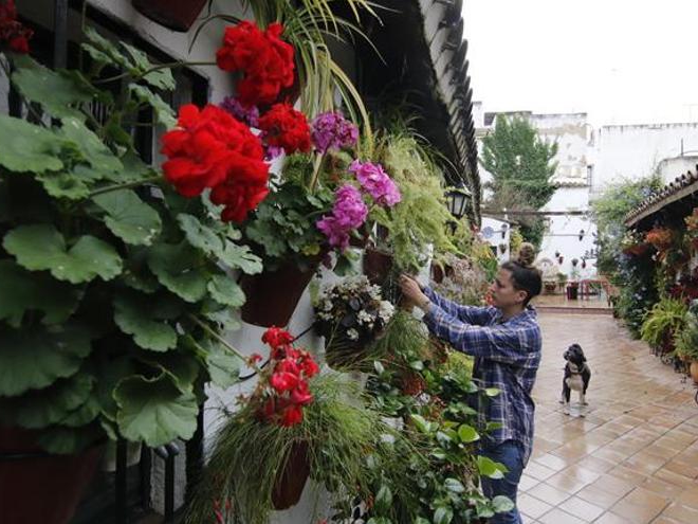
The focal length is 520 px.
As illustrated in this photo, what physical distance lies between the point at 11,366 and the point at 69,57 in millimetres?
983

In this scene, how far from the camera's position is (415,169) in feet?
8.24

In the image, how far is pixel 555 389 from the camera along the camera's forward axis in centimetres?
686

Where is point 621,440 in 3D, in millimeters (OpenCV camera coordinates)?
(2682, 1759, 4903)

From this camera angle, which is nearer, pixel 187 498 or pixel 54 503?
pixel 54 503

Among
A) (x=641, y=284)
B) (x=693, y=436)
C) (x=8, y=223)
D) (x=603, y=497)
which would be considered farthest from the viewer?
(x=641, y=284)

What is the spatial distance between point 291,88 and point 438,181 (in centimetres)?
115

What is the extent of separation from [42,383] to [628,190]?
50.6ft

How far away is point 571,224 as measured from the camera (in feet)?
85.7

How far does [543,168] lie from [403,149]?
1121 inches

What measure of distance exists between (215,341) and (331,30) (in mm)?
2058

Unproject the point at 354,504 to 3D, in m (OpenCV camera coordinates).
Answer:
(0.02, 0.79, 1.69)

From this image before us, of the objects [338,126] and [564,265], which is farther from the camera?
[564,265]

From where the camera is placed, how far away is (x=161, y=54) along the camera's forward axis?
149 centimetres

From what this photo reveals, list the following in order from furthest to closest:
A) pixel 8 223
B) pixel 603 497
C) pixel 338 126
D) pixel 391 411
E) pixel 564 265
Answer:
pixel 564 265, pixel 603 497, pixel 391 411, pixel 338 126, pixel 8 223

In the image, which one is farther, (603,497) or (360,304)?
(603,497)

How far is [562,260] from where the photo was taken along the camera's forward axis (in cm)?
2357

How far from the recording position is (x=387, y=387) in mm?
2249

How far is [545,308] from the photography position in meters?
17.5

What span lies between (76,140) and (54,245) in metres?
0.19

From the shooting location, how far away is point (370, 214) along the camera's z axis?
6.40ft

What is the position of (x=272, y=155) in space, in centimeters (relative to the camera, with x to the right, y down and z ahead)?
(-18, -26, 125)

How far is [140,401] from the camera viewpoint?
0.78 meters
